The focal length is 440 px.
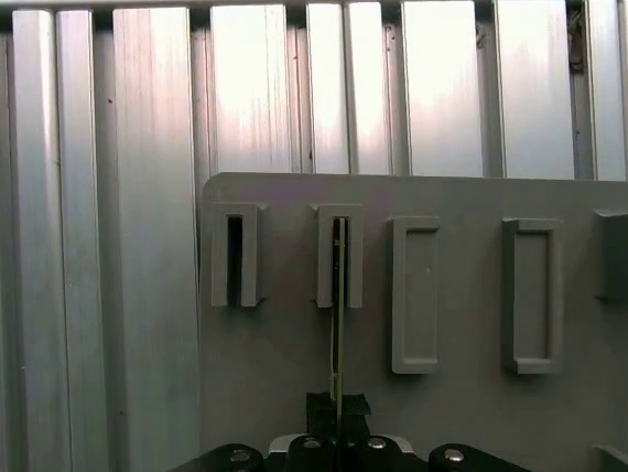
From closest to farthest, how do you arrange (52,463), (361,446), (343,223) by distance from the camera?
1. (361,446)
2. (343,223)
3. (52,463)

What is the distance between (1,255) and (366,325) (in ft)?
0.489

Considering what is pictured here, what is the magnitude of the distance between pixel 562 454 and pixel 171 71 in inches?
8.74

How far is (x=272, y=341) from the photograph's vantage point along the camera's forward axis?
6.62 inches

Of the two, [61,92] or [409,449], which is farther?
[61,92]

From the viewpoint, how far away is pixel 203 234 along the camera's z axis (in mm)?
161

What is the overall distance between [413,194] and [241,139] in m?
0.073

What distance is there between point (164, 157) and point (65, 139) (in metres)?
0.041

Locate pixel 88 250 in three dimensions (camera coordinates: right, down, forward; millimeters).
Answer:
(-91, 6, 175)

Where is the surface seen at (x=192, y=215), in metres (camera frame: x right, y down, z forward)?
(-0.049, -0.008, 0.176)

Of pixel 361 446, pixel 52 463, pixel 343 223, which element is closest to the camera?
pixel 361 446

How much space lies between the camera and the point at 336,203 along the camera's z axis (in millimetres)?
170

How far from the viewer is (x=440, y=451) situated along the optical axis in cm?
10.7

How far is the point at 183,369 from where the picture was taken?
17.3 cm

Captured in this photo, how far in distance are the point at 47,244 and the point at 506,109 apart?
197mm

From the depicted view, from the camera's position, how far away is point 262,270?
0.164 metres

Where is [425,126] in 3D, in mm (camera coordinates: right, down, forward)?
(46, -45, 183)

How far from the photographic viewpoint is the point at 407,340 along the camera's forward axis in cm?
16.3

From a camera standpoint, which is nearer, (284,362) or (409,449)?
(409,449)

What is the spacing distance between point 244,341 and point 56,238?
87 mm

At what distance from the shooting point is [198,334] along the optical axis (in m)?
0.170

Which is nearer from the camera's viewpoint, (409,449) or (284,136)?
(409,449)

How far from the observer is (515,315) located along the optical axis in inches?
6.50
